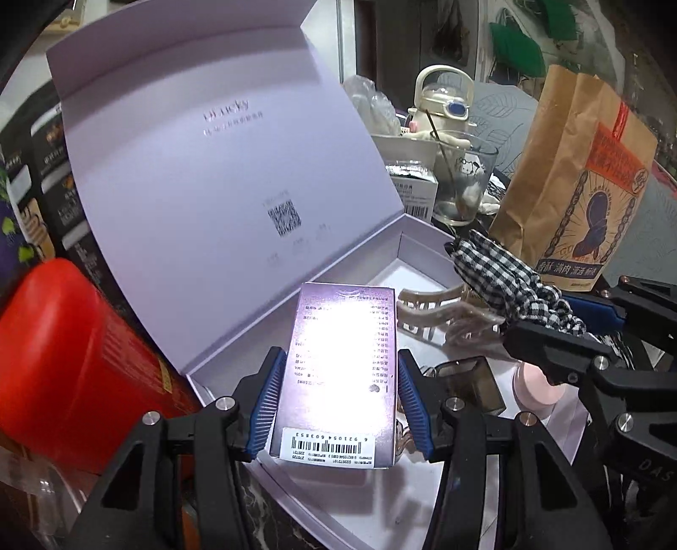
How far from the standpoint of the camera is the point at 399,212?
224 millimetres

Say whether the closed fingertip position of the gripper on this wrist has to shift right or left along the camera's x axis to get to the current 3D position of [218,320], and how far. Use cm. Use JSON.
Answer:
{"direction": "left", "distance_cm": 7.0}

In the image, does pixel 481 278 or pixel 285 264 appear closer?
pixel 481 278

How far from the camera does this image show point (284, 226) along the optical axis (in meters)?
0.163

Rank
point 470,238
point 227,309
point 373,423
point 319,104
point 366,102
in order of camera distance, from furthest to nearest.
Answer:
1. point 366,102
2. point 319,104
3. point 227,309
4. point 470,238
5. point 373,423

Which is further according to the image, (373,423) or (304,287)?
(304,287)

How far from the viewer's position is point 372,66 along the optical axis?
8.322ft

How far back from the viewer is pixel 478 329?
167 millimetres

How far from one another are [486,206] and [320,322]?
33.2 centimetres

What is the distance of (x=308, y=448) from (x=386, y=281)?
181 mm

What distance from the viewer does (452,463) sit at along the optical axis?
5.2 centimetres

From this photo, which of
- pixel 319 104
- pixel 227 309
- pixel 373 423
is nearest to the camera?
pixel 373 423

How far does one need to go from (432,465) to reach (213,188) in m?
0.229

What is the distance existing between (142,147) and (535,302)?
0.738 feet

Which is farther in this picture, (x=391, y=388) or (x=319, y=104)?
(x=319, y=104)

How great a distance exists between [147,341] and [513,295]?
198 mm

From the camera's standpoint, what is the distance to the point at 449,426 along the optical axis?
2.71 inches

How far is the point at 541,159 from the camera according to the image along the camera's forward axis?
165 mm

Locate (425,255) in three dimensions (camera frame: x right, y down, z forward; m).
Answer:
(0.084, -0.029, 0.235)

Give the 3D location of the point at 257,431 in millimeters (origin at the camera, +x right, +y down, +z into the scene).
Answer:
(-26, 47, 72)

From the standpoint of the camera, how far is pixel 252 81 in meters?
0.139

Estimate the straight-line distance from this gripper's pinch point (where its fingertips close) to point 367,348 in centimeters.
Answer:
2.3

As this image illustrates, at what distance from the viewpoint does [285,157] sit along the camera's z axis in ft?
0.522

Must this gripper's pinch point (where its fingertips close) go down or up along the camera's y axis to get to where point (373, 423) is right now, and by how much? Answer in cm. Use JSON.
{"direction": "down", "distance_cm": 2.0}

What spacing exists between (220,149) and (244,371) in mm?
151

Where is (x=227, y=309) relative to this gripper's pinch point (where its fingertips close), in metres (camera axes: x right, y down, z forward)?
(-0.066, -0.021, 0.015)

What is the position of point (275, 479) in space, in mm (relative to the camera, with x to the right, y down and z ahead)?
(-35, 109, 114)
